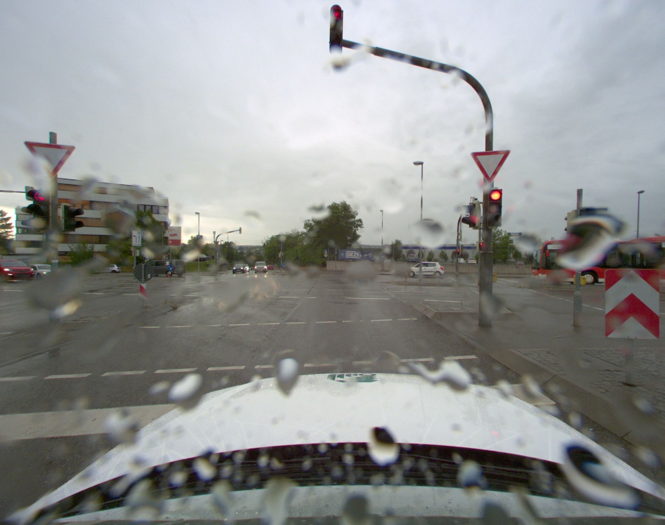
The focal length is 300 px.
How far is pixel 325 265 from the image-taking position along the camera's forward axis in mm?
53891

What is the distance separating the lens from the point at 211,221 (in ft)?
134

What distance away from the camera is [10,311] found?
1087 cm

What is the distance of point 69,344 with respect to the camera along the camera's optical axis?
6008 millimetres

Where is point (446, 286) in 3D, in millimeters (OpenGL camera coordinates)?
(6707, -1415, -17362)

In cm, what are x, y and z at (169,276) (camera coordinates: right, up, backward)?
(-524, -45, -1012)

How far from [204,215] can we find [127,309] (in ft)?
110

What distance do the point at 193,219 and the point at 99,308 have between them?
33461 millimetres

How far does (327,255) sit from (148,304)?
3903 centimetres

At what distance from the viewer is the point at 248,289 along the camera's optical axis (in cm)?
1774

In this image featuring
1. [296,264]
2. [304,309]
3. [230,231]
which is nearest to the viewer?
[304,309]

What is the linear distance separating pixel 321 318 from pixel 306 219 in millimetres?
52753

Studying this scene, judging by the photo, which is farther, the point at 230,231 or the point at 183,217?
the point at 230,231

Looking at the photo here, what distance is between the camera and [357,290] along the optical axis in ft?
50.9

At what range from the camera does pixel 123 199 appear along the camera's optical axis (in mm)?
61302

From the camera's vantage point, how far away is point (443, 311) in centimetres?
796

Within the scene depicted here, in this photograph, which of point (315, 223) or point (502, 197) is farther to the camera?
point (315, 223)

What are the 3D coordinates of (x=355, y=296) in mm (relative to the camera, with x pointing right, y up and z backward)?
(1007, -1432, -12852)

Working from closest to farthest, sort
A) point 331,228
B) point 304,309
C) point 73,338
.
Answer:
point 73,338, point 304,309, point 331,228

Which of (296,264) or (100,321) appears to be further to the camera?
(296,264)

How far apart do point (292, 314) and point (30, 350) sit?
5.20 m

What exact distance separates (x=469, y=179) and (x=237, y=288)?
14.5m

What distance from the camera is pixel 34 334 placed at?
22.5ft
